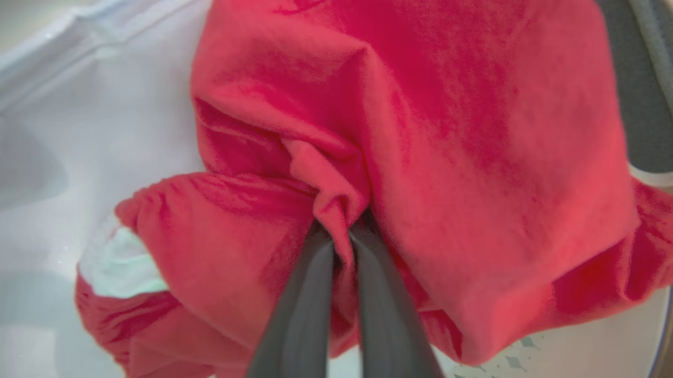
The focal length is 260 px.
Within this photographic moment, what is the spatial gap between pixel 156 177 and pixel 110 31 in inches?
2.53

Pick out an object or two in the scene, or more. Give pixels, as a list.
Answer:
- red shirt [447, 158]

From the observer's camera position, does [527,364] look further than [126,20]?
Yes

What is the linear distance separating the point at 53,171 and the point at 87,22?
2.20 inches

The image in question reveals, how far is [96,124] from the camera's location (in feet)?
0.28

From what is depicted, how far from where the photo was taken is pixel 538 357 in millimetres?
119

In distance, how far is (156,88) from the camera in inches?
3.67

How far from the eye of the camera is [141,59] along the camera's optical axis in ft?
0.26

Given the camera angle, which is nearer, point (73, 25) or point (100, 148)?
point (73, 25)

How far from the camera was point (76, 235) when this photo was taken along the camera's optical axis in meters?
0.10

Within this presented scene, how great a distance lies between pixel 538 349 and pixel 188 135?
7.77 inches

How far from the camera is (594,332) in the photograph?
4.28 inches

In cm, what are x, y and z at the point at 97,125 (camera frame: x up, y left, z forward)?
(1.9, 8.5, 8.6)

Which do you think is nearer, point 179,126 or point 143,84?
point 143,84

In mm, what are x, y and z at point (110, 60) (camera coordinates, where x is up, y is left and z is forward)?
(36, 69, 74)

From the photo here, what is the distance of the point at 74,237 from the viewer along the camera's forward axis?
0.330 feet

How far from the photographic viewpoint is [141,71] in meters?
0.08

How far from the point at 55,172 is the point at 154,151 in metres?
0.03
